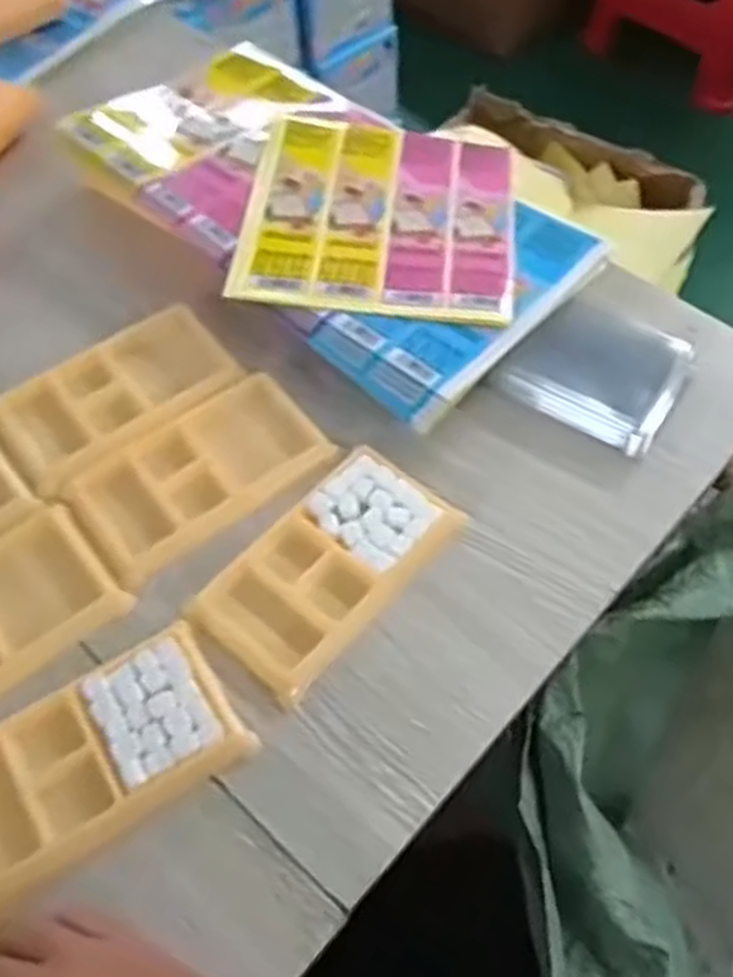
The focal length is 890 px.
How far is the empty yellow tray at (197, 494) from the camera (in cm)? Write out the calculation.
Edge pixels: (90, 543), (298, 406)
Real size ~ 14.0 cm
Size in the image = sqrt((298 - 90)**2 + (543 - 406)**2) = 249 px
Depth = focal length * real size / size in the image = 890 * 14.0 / 249 = 50.0 cm
